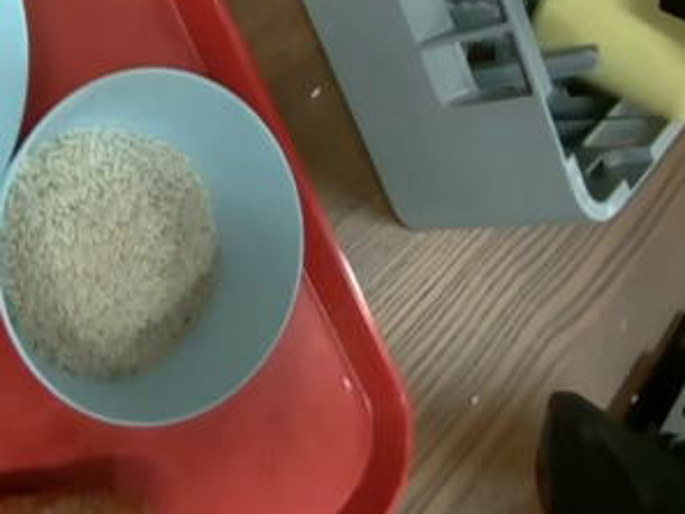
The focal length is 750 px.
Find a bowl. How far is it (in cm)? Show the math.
Pixel: (163, 103)
Edge pixels: (28, 365), (266, 128)
Apparent size = √((266 − 28)² + (365 − 128)²) = 336 px
True size ≈ 11.9 cm
Depth = focal length × true size ÷ apparent size = 750 × 11.9 ÷ 336 = 26.6 cm
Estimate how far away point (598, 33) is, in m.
0.358
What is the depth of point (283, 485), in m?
0.339
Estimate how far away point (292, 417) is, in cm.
34.5
